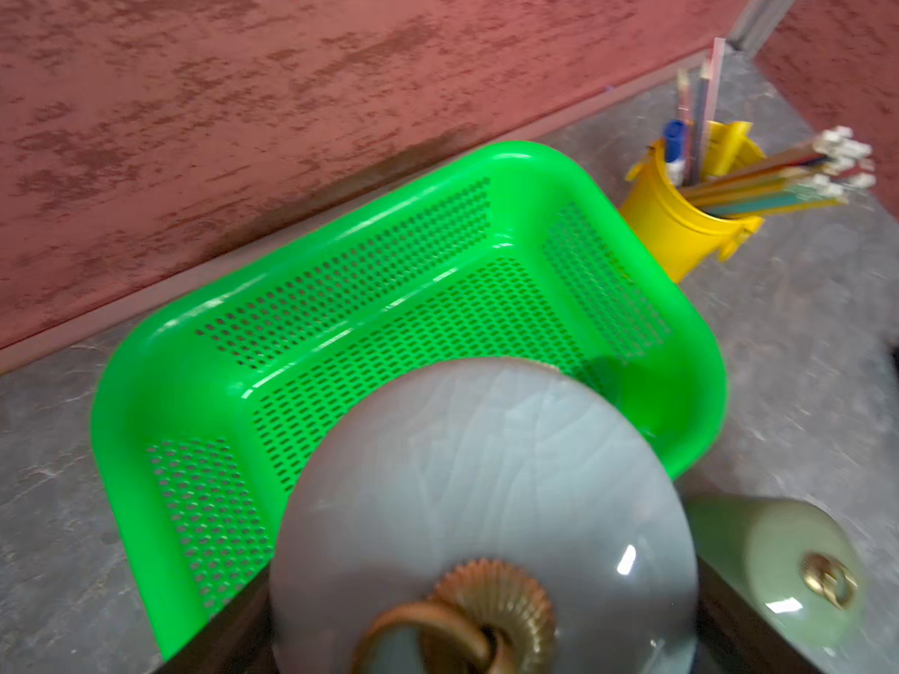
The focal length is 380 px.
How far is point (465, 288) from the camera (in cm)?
37.7
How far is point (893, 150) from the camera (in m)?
0.48
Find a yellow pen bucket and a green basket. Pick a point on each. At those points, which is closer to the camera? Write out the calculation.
Yellow pen bucket: pixel (681, 234), depth ≈ 31.6 cm
Green basket: pixel (496, 260), depth ≈ 38.8 cm
Depths: 31.6 < 38.8
Closer: yellow pen bucket
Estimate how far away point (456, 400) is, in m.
0.07
